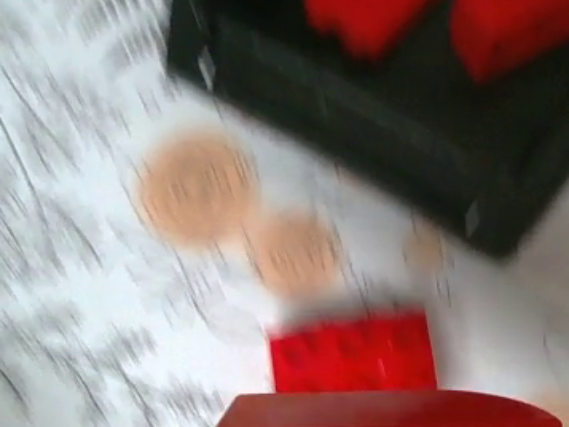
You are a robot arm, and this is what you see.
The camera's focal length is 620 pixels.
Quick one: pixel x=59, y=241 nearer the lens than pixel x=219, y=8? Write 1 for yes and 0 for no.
0
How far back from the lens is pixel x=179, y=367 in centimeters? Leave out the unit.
20.7
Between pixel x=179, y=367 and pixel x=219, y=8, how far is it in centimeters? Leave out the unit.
11.2
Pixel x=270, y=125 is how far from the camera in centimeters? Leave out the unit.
18.9
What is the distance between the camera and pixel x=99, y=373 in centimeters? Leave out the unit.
21.1
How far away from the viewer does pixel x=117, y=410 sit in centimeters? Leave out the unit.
20.8
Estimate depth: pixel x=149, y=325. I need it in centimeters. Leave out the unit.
21.2
